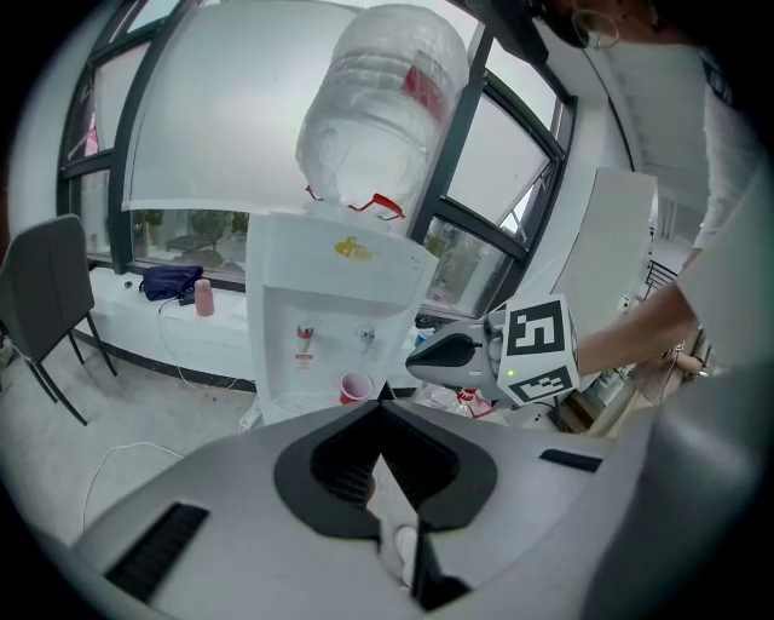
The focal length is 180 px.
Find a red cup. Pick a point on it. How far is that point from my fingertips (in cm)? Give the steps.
Where the fingertips would meet: at (398, 394), depth ≈ 11.0 cm
Red cup: at (356, 384), depth ≈ 40.0 cm
Ahead = object depth - fingertip depth = 40.0 - 11.0 = 29.0 cm
Right of the fingertips ≈ -7.6 cm
Down from the fingertips ≈ 11.7 cm
Straight-line distance = √(ahead² + right² + down²) = √(29.0² + (-7.6)² + 11.7²) = 32.2 cm
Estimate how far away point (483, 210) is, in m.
0.989
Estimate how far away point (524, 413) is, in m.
1.023
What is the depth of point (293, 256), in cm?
22.1
